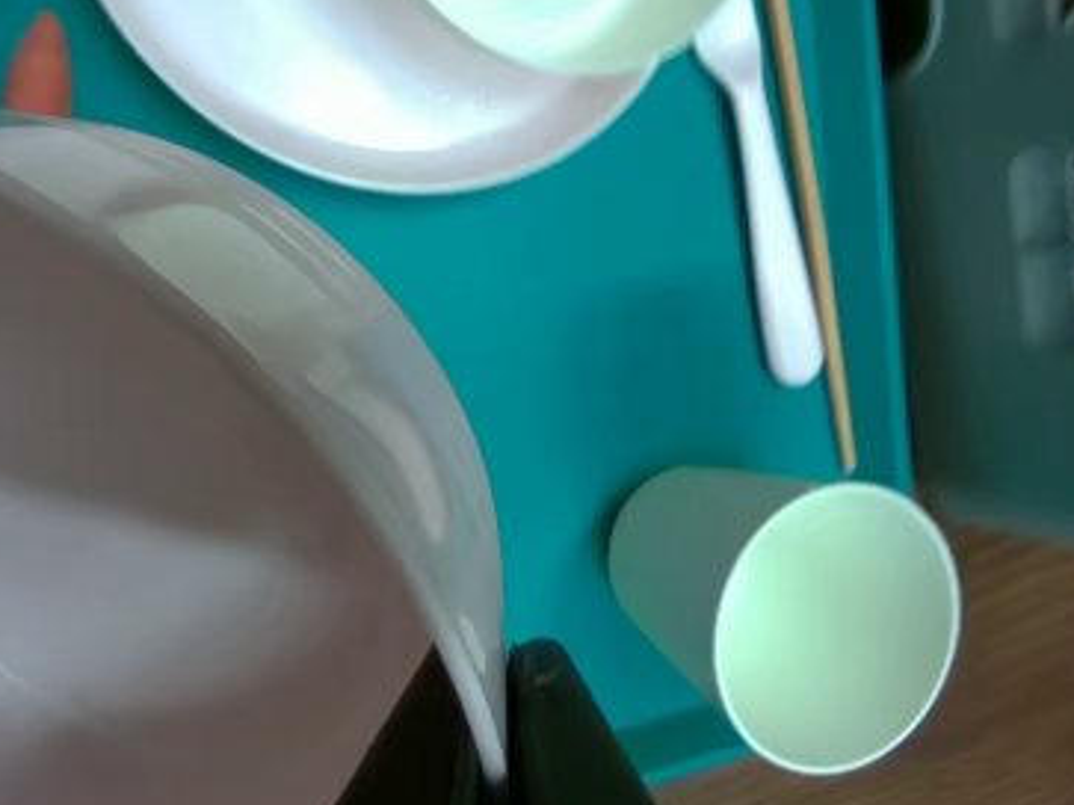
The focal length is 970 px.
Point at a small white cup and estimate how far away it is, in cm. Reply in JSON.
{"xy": [782, 575], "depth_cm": 29.5}
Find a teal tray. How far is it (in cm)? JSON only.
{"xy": [566, 276], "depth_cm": 30.8}
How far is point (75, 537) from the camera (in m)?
0.141
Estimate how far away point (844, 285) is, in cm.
33.9
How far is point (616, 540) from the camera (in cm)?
30.8
